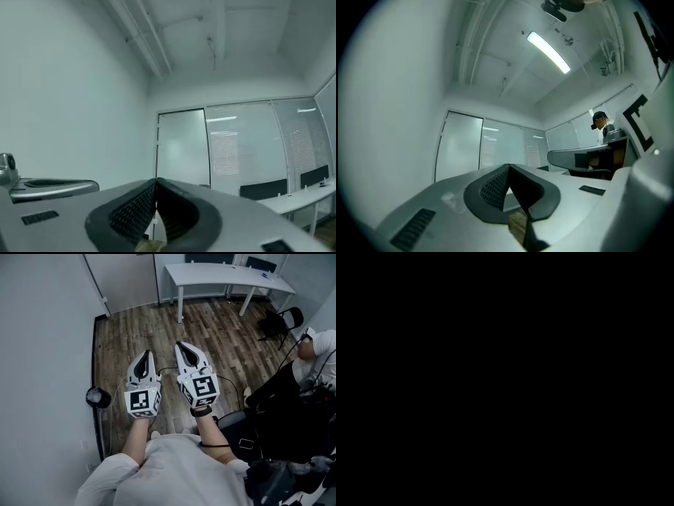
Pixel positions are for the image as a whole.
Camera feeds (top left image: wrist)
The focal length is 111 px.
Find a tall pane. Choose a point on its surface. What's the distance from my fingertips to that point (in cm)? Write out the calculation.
Where the fingertips would meet: at (150, 175), depth ≈ 10.7 cm
Tall pane: at (183, 148), depth ≈ 187.2 cm
Forward = object depth - fingertip depth = 187.2 - 10.7 = 176.5 cm
Right of the fingertips ≈ 44.6 cm
Down from the fingertips ≈ 38.4 cm
Distance = √(forward² + right² + down²) = √(176.5² + 44.6² + 38.4²) = 186.1 cm
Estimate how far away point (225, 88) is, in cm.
194.0
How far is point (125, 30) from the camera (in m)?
1.770
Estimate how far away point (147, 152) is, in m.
2.043
